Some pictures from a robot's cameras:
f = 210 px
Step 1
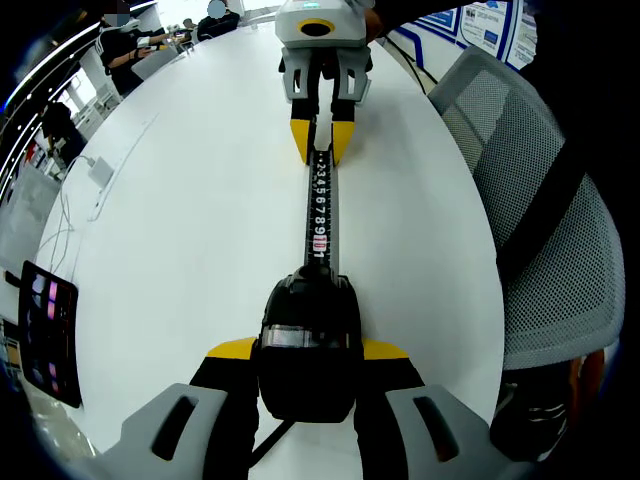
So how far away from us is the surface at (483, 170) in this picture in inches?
8.5 inches
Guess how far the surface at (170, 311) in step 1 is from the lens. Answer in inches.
6.6 inches
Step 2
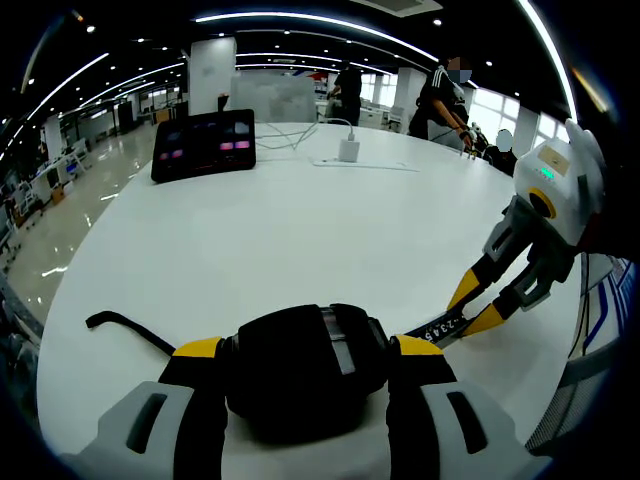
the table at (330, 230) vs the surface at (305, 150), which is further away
The surface at (305, 150)
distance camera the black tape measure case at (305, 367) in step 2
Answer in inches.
2.9 inches
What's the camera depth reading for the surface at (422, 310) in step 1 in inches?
6.5 inches
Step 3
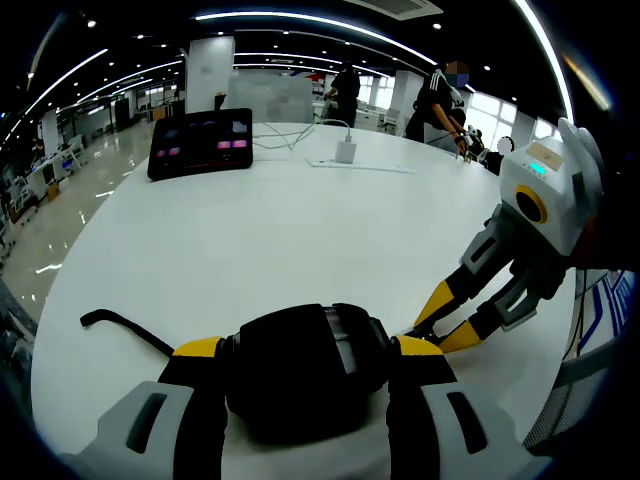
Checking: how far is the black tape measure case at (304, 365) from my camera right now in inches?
2.9 inches
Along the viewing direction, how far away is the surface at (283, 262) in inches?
8.7 inches
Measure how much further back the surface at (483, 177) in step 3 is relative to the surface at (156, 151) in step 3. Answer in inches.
20.7 inches
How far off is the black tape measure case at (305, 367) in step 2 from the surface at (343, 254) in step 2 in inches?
6.9 inches
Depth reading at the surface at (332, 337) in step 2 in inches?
3.2 inches
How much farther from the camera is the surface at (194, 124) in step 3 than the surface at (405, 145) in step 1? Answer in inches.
4.6 inches
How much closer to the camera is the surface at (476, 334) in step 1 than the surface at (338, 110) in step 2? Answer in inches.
83.2 inches
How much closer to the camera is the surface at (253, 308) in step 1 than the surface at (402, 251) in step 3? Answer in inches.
3.5 inches
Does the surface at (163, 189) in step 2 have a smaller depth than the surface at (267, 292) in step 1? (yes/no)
No
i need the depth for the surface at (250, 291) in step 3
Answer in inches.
7.3 inches
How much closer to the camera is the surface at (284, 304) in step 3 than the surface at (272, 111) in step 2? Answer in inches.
28.2 inches
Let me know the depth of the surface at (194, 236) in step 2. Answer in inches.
9.3 inches
